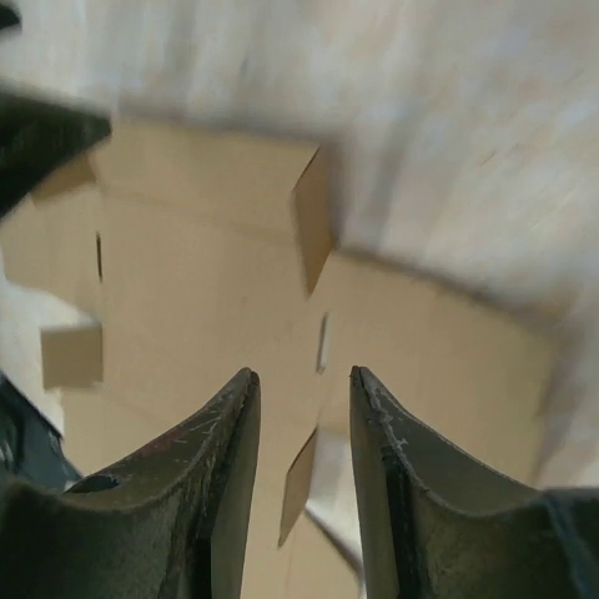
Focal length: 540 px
How far into the scene is the box at [169, 233], counting from the camera? A rough figure will do.
310 millimeters

How far is the box at [169, 233] displaced sideways from the gripper fingers? A rough figure will do.
left by 81 millimeters

